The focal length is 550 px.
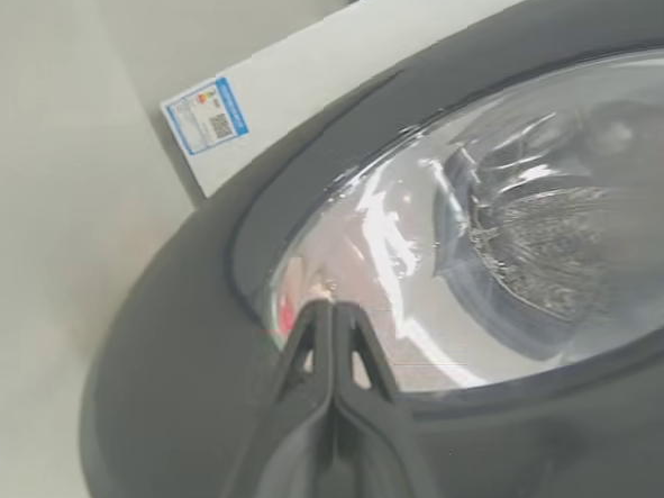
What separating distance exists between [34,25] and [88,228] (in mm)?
225

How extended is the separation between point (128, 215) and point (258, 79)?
0.714ft

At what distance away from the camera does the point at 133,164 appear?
2.142 ft

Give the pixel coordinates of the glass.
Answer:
(616, 197)

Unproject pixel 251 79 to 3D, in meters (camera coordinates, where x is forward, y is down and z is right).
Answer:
(0.597, -0.186, -0.088)

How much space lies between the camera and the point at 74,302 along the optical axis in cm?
54.9

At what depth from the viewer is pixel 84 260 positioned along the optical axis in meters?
0.570

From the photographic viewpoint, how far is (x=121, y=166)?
0.637 m

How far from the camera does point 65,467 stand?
50.8 centimetres

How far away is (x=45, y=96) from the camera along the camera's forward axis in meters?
0.566

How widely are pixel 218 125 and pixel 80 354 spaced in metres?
0.296

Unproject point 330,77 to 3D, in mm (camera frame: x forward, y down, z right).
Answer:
(557, -176, 0)

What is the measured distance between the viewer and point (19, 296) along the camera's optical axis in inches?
19.75

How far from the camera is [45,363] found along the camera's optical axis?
1.675 ft

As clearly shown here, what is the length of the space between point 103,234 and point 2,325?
0.491ft
